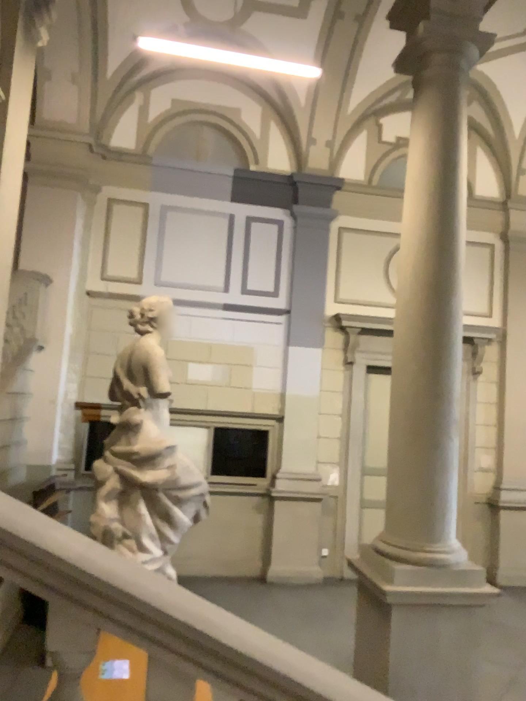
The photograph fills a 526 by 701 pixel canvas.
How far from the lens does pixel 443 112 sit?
4.59 metres

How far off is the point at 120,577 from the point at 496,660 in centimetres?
374

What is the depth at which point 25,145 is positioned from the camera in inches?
172

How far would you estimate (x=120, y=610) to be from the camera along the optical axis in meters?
1.49

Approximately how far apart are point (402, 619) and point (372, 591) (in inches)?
12.9

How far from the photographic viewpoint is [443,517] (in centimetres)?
436

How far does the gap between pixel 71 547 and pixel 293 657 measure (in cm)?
69

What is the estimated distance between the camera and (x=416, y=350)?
14.7 ft

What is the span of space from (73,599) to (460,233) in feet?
13.1

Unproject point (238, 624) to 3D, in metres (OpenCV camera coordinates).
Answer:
(-0.07, 0.77, 1.61)

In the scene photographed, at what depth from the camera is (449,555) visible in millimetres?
4293

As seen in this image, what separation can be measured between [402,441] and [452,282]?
128cm

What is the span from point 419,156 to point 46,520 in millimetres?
4127

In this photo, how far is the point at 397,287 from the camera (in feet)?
15.4

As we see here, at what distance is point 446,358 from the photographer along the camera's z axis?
14.4 ft

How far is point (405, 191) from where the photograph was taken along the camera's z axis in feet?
15.6

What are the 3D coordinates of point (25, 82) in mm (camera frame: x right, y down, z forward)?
(-1704, -1896, 4102)

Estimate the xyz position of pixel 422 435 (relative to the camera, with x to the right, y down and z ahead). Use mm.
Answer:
(1206, 665, 4406)
